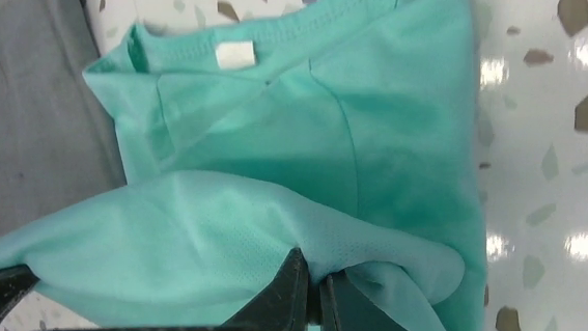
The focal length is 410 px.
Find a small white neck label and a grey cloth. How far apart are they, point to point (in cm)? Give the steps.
Small white neck label: at (232, 55), depth: about 23.1 cm
Grey cloth: at (48, 152), depth: about 31.7 cm
Difference in the image plane: about 16.9 cm
Depth difference = 31.7 - 23.1 = 8.6 cm
Total distance = sqrt(difference in the image plane^2 + depth difference^2) = sqrt(16.9^2 + 8.6^2) = 19.0 cm
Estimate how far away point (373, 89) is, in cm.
19.2
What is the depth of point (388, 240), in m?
0.14
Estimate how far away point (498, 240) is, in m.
0.20
